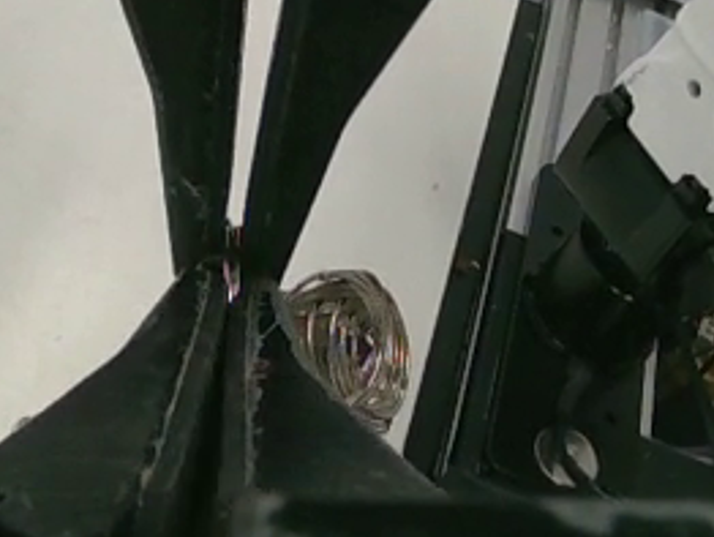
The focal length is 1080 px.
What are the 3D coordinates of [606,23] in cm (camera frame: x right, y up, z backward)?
(16.6, 16.5, -72.1)

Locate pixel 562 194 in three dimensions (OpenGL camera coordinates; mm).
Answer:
(110, 41, -591)

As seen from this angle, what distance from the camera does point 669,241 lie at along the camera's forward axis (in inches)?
16.69

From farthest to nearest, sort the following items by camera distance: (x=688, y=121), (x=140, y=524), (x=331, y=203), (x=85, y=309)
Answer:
(x=331, y=203)
(x=85, y=309)
(x=688, y=121)
(x=140, y=524)

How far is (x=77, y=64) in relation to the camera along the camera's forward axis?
1.805 feet

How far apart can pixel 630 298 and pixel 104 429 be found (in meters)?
0.43

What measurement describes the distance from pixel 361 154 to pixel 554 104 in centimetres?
14.3

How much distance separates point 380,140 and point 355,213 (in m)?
0.06

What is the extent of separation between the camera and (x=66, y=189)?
0.50 m

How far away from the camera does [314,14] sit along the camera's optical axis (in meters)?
0.11

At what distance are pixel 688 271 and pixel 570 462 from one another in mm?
107

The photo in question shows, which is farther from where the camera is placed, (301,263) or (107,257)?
(301,263)

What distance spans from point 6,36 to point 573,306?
318 millimetres

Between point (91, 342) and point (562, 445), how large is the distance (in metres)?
0.21

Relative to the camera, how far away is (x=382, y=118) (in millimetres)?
599

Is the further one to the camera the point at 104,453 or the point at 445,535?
the point at 104,453

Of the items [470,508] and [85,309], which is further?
[85,309]

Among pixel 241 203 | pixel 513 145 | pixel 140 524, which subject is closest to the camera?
pixel 140 524

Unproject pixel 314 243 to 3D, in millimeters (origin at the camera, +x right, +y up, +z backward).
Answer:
(-21, 13, -530)

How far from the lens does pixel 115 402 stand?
95 mm

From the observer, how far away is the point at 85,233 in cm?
49.1

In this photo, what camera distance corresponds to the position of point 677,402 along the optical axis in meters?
0.55

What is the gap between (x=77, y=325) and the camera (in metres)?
0.46
